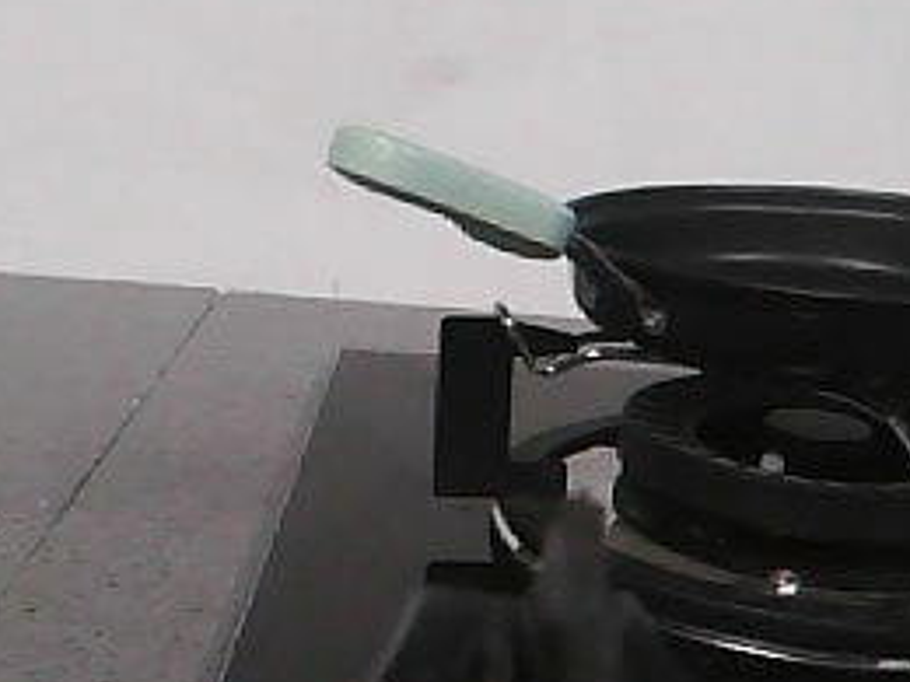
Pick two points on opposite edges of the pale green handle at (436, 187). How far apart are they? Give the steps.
Actual span ≈ 5.9 cm
Edge pixels: (329, 144), (569, 241)
Apparent span = √((569 − 329)² + (241 − 144)²) = 259 px
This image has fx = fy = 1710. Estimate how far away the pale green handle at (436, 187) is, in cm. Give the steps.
Depth = focal length × actual span ÷ apparent span = 1710 × 5.9 ÷ 259 = 39.0 cm
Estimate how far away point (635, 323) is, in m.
0.406
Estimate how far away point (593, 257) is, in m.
0.403
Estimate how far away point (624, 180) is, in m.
0.733
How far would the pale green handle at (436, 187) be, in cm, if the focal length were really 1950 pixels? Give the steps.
Depth = focal length × actual span ÷ apparent span = 1950 × 5.9 ÷ 259 = 44.4 cm
